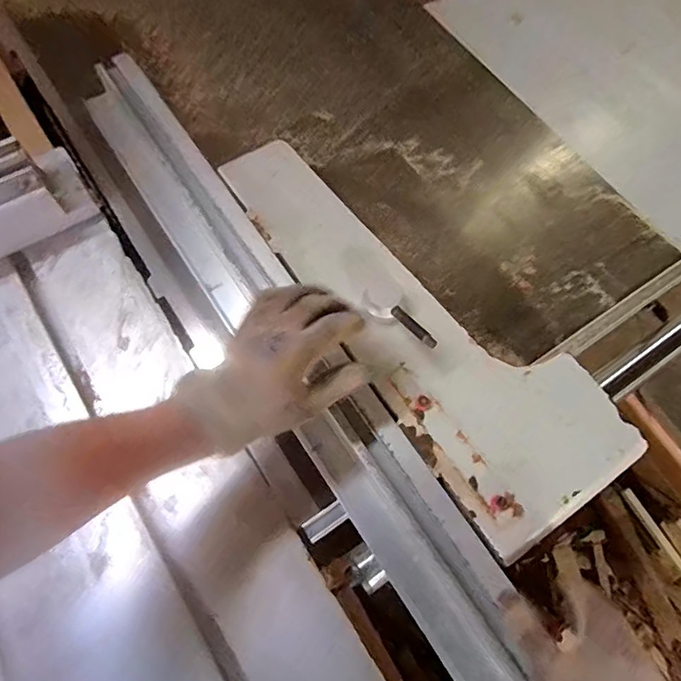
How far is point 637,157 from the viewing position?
0.73m

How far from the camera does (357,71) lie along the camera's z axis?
0.77 metres

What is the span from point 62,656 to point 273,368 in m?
0.34

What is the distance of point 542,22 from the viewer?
823 millimetres

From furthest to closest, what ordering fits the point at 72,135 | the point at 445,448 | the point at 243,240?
the point at 72,135 > the point at 243,240 > the point at 445,448

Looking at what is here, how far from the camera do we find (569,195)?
0.67 metres

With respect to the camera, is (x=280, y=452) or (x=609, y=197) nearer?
(x=280, y=452)

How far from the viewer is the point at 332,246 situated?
602 millimetres

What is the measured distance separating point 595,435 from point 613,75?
633 millimetres

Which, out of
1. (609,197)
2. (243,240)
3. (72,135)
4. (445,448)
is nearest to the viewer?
(445,448)

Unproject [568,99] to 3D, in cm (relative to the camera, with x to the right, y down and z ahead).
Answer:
(36.4, -38.3, 77.7)

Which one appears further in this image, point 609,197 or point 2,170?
point 609,197

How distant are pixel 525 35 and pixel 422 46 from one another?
0.18m

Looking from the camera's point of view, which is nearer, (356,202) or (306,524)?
(306,524)

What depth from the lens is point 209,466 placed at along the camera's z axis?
53.3 cm

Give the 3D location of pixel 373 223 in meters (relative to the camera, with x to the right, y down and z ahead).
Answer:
(0.045, -0.155, 0.661)

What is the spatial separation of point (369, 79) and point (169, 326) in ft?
1.58

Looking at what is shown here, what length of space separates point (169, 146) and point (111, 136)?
0.11 metres

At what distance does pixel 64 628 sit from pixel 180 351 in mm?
295

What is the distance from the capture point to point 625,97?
0.77 meters

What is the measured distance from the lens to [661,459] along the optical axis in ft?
3.35

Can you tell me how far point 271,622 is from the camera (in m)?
0.47

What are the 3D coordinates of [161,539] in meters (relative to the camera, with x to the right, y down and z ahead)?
(-0.180, 0.202, 0.504)
